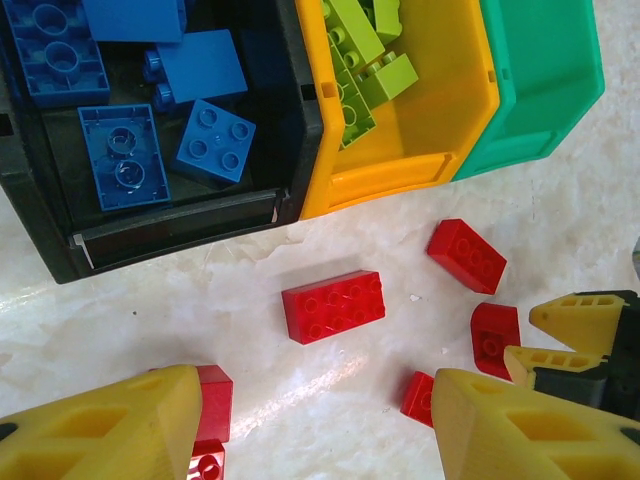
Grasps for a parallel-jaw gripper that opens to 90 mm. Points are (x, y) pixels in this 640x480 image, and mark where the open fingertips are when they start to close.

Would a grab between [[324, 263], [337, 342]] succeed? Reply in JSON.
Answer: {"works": true}

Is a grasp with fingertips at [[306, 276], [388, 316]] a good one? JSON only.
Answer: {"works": false, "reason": "slips"}

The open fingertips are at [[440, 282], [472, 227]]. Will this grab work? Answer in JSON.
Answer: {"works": true}

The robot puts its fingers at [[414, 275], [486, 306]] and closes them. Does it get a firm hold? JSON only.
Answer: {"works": false, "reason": "slips"}

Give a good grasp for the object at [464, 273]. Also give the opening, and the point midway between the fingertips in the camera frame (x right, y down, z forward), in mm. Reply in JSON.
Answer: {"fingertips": [[446, 292], [475, 226]], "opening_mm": 62, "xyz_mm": [120, 12, 317]}

